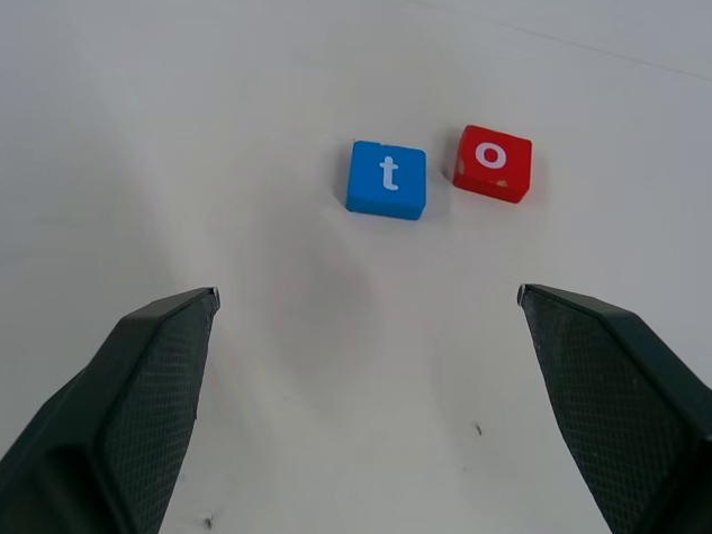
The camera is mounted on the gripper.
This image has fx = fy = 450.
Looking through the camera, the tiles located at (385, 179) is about 184 mm away.
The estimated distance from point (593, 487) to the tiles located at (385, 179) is 134 mm.
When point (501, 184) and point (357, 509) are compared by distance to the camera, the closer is point (357, 509).
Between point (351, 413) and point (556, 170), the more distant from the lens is point (556, 170).
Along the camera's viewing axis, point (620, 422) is 68 mm out.
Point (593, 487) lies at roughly 76 mm from the camera.
